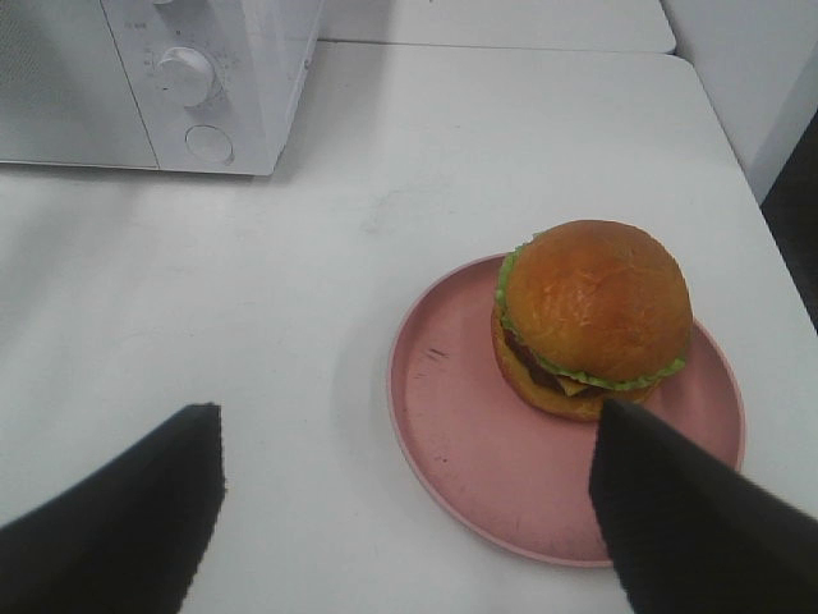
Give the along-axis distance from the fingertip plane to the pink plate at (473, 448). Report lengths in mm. 210 millimeters
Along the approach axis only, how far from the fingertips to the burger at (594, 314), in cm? 18.3 centimeters
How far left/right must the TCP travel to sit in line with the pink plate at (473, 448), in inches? 1.6 inches right
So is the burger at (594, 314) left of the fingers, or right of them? right
